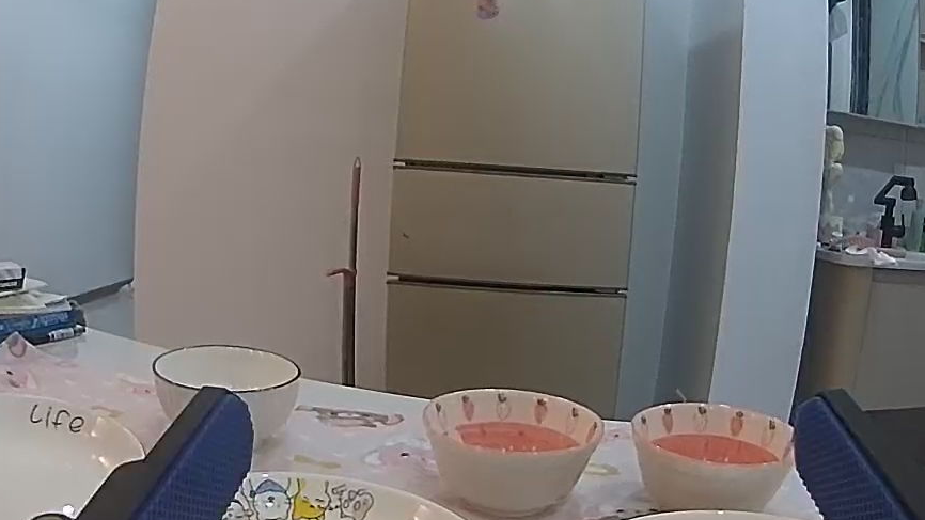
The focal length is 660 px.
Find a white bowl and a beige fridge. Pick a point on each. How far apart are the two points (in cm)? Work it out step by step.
White bowl: pixel (236, 361), depth ~ 49.2 cm
Beige fridge: pixel (515, 154), depth ~ 138.5 cm
Difference in the image plane ~ 31.9 cm
Depth difference = 138.5 - 49.2 = 89.3 cm
Total distance = sqrt(difference in the image plane**2 + depth difference**2) = sqrt(31.9**2 + 89.3**2) = 94.8 cm
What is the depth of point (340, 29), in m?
1.855
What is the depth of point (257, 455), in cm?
43.3
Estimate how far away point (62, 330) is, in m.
0.607
